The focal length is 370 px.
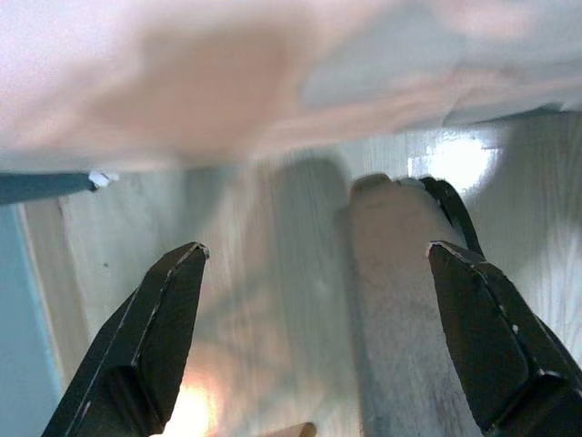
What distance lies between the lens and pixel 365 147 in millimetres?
495

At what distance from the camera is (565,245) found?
18.40 inches

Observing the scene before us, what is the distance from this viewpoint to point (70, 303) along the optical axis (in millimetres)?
612

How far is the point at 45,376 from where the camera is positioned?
0.578 meters

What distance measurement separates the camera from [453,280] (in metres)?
0.097

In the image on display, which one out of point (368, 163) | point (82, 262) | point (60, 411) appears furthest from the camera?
point (82, 262)

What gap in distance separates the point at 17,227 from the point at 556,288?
0.741 metres

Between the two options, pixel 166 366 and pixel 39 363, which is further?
pixel 39 363

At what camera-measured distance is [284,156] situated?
0.517 meters

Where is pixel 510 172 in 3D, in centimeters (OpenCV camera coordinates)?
(27.5, -5.7, 46.8)

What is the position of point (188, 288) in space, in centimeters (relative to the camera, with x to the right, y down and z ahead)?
(-2.7, 1.8, 9.6)

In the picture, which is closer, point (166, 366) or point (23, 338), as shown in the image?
point (166, 366)

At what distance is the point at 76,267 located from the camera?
61.7 cm

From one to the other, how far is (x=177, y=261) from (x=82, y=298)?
0.641 m

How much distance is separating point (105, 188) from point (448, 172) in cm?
51.0

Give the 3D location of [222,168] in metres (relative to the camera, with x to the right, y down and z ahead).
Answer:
(-0.104, -0.070, 0.537)

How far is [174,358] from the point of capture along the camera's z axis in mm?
83

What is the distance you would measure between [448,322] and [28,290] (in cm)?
62.8

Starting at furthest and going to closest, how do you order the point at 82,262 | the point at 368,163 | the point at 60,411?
1. the point at 82,262
2. the point at 368,163
3. the point at 60,411

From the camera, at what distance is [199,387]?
604 mm

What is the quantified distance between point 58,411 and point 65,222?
2.104 ft

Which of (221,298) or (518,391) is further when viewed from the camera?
(221,298)

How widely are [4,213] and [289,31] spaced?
0.564 meters
